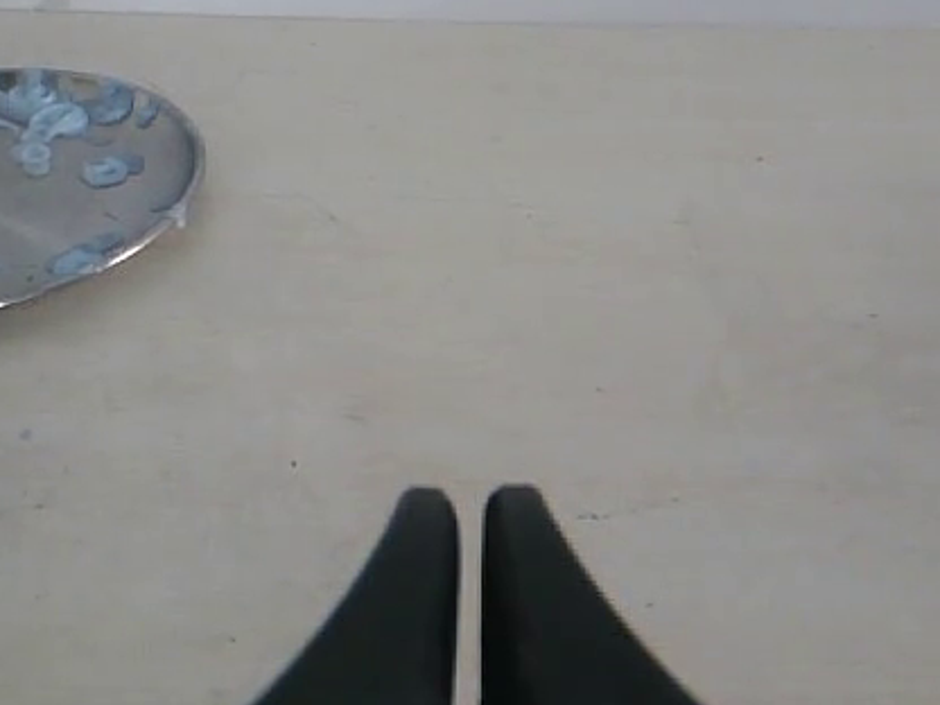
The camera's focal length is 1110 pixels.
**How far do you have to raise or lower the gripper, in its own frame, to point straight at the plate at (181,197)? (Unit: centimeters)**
The gripper should go 6.5 cm down.

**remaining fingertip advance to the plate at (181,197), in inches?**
Close to 13.7 in.

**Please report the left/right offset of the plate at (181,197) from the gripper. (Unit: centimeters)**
Should be 12.2 cm to the left.

